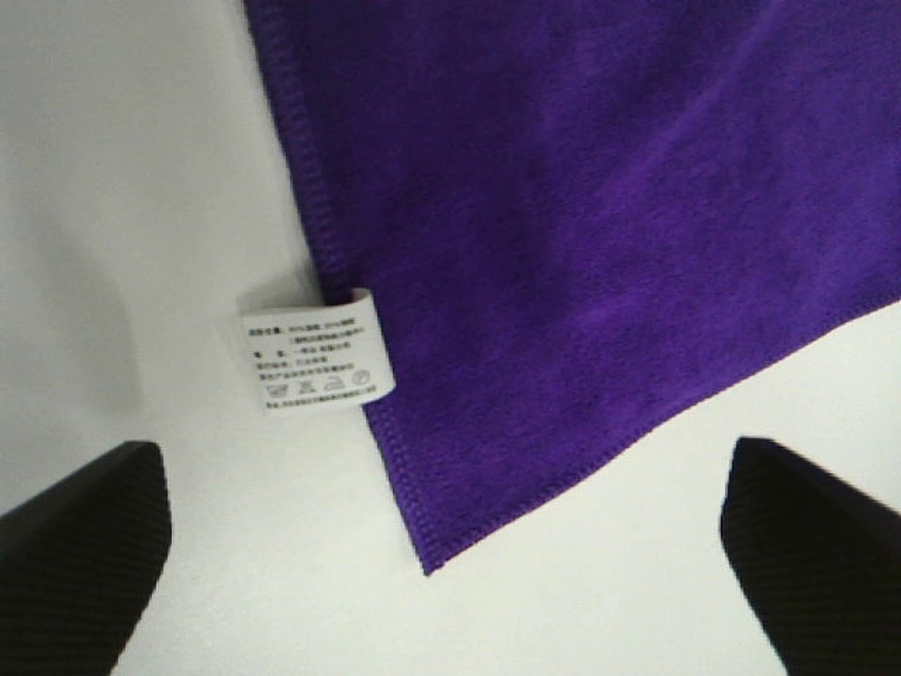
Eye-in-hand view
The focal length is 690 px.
Locate the small white care tag relative to the gripper fingertips. Express the answer as x, y, z in centimetres on the camera axes x right, y down, z forward.

(-2.8, -2.1, 3.0)

